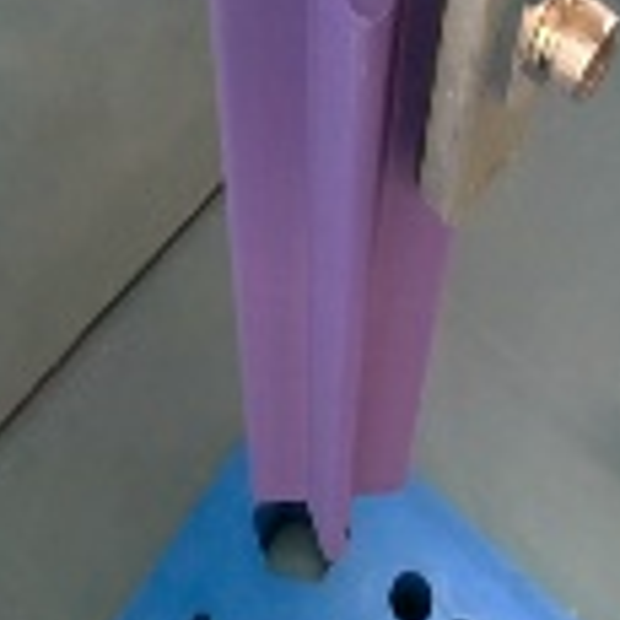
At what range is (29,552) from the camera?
43.4cm

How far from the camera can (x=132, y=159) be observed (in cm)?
48.9

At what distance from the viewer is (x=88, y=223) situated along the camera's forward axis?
47.8cm

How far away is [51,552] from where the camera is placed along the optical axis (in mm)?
434

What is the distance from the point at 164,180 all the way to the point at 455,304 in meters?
0.181

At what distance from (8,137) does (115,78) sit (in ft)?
0.220

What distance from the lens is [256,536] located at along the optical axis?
0.386m

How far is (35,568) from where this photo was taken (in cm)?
43.1

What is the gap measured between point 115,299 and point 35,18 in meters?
0.127

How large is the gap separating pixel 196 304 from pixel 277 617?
169 millimetres

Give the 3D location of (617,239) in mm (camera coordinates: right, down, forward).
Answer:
(187, -32, 513)

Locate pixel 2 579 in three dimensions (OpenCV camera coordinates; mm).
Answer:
(-154, 101, 429)

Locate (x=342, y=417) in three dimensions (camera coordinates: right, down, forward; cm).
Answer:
(0.7, 1.7, 18.3)

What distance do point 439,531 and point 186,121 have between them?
0.241 meters

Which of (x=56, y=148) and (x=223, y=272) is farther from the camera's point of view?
(x=223, y=272)

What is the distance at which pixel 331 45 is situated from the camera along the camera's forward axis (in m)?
0.130

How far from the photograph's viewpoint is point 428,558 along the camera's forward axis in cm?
38.1

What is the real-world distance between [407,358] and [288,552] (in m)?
0.254

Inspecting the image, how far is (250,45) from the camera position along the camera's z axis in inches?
5.47

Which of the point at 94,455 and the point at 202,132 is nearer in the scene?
the point at 94,455
